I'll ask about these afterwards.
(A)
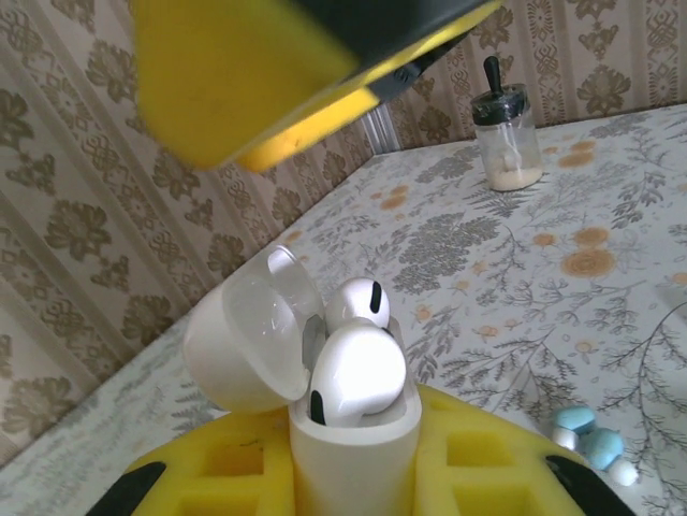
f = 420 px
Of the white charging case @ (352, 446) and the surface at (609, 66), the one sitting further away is the surface at (609, 66).
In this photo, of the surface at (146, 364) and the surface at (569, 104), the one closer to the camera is the surface at (146, 364).
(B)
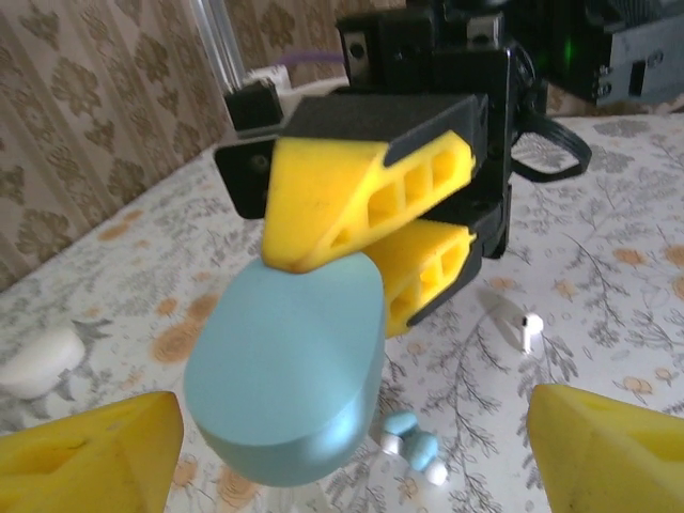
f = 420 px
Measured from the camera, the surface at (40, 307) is 426 mm away.
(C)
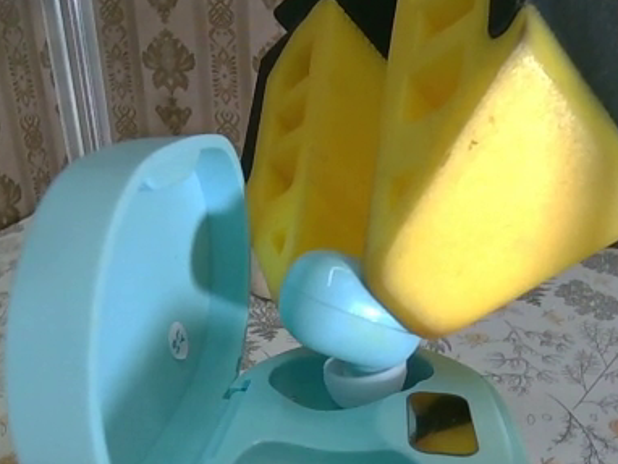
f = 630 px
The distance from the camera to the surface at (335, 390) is 88 mm.
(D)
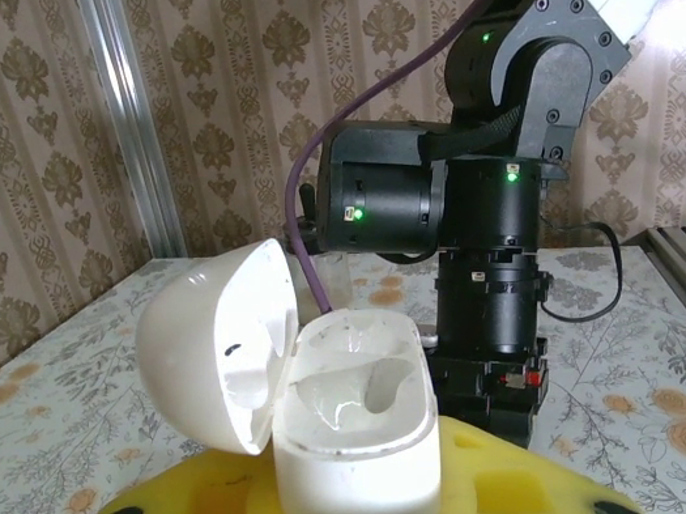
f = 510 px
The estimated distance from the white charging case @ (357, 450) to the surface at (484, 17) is 269 mm.
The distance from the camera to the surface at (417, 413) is 60 mm.
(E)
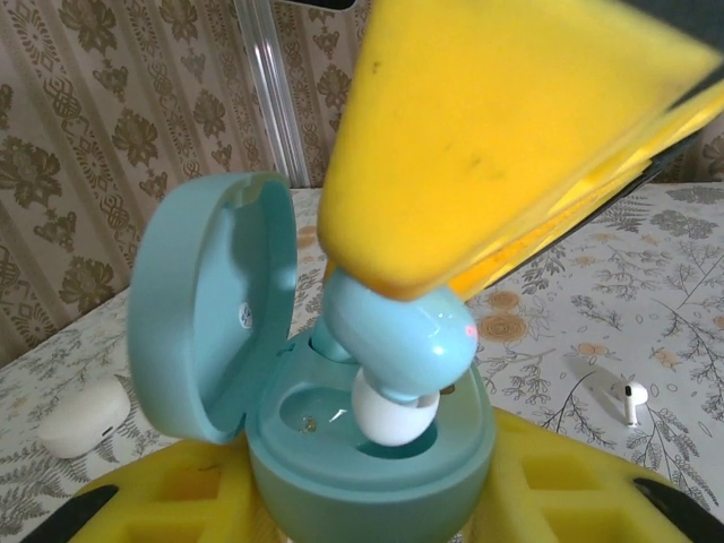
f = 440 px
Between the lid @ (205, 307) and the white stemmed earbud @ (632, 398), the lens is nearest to the lid.
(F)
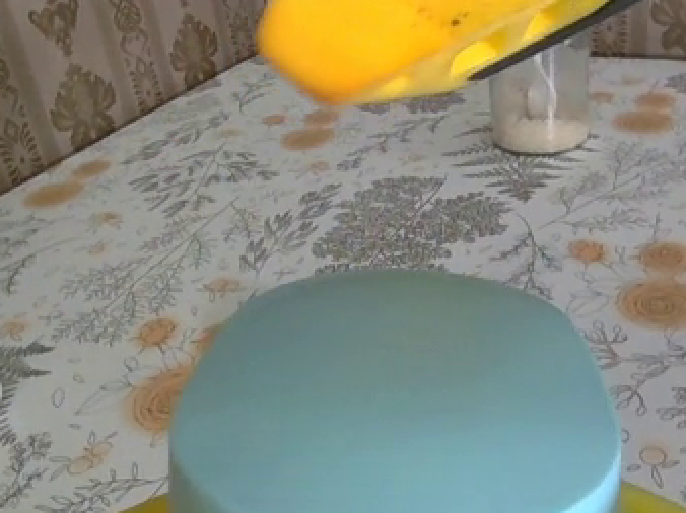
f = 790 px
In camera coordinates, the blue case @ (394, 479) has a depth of 61 mm.
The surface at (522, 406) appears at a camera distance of 69 mm.
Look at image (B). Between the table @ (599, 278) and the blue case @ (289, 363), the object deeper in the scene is the table.
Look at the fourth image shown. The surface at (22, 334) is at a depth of 605 mm.
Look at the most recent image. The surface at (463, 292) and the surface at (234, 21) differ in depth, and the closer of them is the surface at (463, 292).
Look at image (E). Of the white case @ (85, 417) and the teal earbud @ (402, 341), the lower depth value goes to the teal earbud.
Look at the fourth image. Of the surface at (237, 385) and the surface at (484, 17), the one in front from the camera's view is the surface at (237, 385).
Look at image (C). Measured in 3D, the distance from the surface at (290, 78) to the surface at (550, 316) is 447 mm.
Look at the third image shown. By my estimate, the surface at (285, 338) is 482 mm from the camera.
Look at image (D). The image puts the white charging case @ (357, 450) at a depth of 54 mm.
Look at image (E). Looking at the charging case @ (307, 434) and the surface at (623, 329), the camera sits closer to the charging case @ (307, 434).
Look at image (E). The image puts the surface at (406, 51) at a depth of 43 mm.
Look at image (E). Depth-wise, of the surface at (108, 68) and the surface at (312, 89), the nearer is the surface at (108, 68).
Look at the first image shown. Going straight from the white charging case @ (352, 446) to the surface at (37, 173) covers 525 mm.
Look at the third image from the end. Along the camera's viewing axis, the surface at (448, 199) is 278 mm out.
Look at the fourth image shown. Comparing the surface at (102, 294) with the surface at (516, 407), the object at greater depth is the surface at (102, 294).
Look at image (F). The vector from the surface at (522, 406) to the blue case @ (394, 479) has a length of 15 mm.
